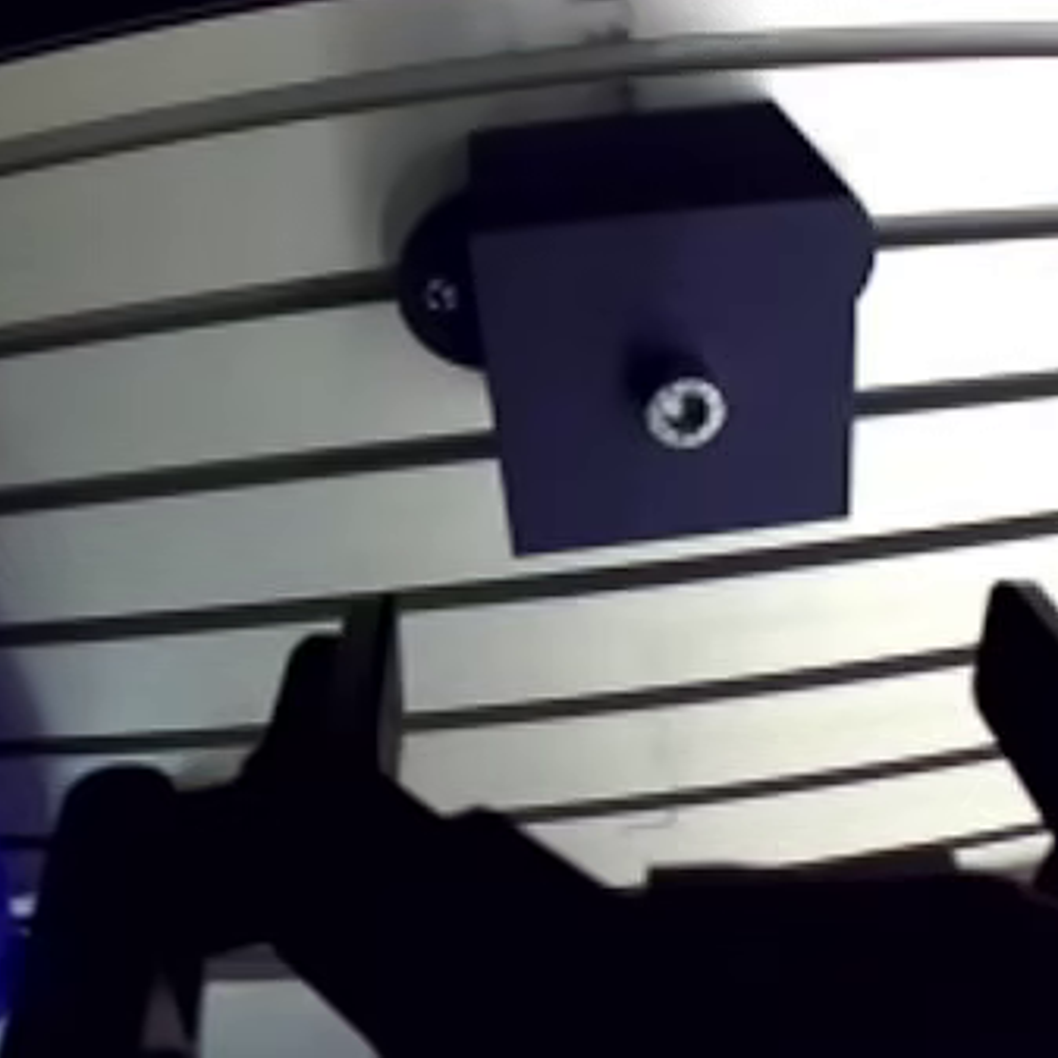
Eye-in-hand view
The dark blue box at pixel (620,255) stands 0.070 m high.
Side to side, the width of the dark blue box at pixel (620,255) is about 0.072 m.
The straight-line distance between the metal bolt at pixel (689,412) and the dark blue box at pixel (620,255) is 0.035 m.
